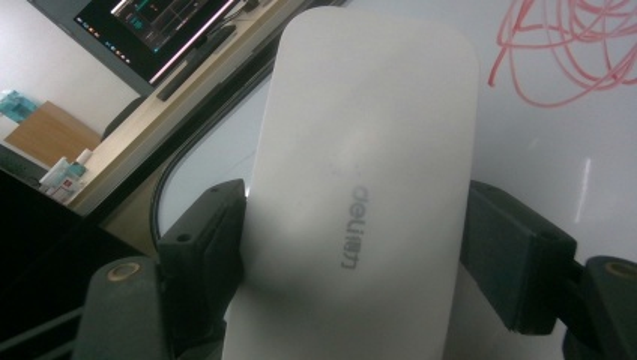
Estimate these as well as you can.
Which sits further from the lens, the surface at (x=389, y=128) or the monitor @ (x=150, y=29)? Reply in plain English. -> I think the monitor @ (x=150, y=29).
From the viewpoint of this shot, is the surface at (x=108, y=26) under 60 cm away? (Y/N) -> N.
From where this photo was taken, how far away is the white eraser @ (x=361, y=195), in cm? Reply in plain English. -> 8.8 cm from the camera.
